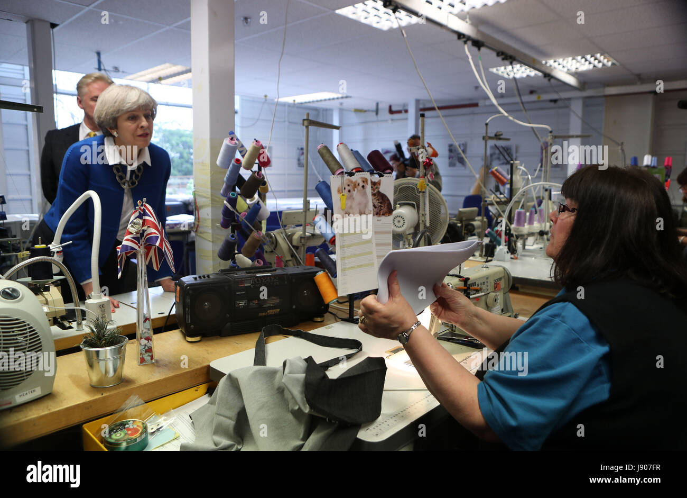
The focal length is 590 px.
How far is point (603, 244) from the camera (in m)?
1.037
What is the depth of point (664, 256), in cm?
103.8
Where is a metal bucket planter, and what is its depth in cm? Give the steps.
Location: (105, 364)
Opposite edges: (93, 386), (123, 335)
Size in pixels = sqrt((123 - 93)^2 + (386 - 335)^2) = 59 px
Physical size ≈ 12.5 cm
Distance = focal length * physical size / size in pixels = 590 * 12.5 / 59 = 125.0 cm
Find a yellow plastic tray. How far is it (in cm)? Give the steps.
Location: (155, 406)
Opposite edges: (83, 438), (216, 382)
Size in pixels = sqrt((216 - 83)^2 + (438 - 382)^2) = 144 px
Physical size ≈ 32.2 cm
Distance = focal length * physical size / size in pixels = 590 * 32.2 / 144 = 131.9 cm
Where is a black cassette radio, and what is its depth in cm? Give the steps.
Location: (247, 300)
Opposite edges: (177, 309), (318, 291)
Size in pixels = sqrt((318 - 177)^2 + (309 - 291)^2) = 142 px
Physical size ≈ 38.7 cm
Distance = focal length * physical size / size in pixels = 590 * 38.7 / 142 = 160.8 cm
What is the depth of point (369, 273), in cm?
154.7
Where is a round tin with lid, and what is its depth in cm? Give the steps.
Location: (126, 435)
Opposite edges: (103, 442), (147, 431)
Size in pixels = sqrt((147 - 103)^2 + (442 - 431)^2) = 45 px
Physical size ≈ 8.8 cm
Distance = focal length * physical size / size in pixels = 590 * 8.8 / 45 = 115.4 cm
